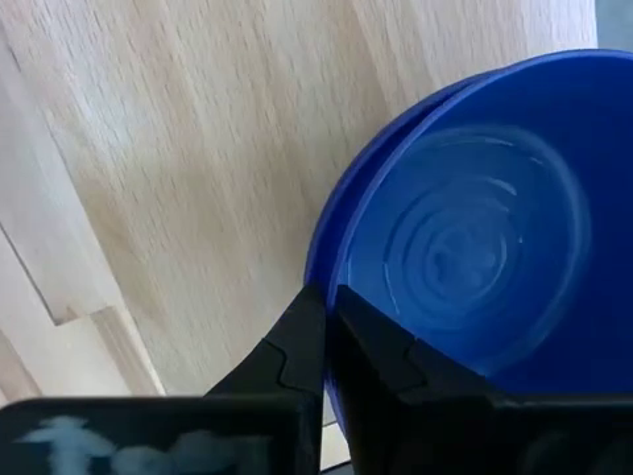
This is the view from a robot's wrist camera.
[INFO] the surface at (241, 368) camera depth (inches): 2.6
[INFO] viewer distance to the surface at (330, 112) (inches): 6.0
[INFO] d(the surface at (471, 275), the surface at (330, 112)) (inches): 3.0
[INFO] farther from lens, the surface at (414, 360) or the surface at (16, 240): surface at (16, 240)
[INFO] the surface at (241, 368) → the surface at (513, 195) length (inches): 4.7
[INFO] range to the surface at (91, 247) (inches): 11.2
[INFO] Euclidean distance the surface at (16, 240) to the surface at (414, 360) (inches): 11.7
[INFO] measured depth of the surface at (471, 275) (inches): 6.1
